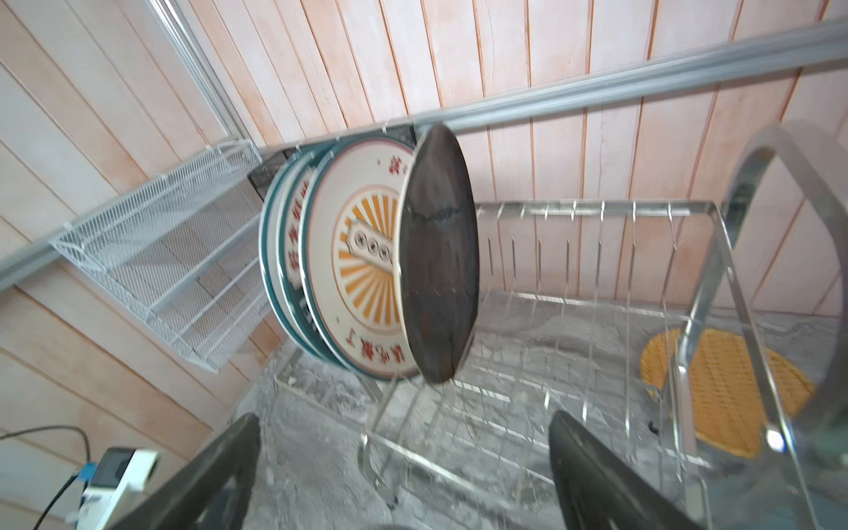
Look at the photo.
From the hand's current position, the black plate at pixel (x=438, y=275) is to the right.
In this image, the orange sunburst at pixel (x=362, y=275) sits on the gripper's left.
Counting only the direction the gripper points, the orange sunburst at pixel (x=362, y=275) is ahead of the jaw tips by 6.1 inches.
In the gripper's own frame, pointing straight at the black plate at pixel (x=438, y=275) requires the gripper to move down.
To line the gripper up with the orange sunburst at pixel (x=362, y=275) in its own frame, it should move 1.2 inches left and 1.4 inches down.
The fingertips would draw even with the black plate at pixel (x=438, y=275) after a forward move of 5.7 inches.
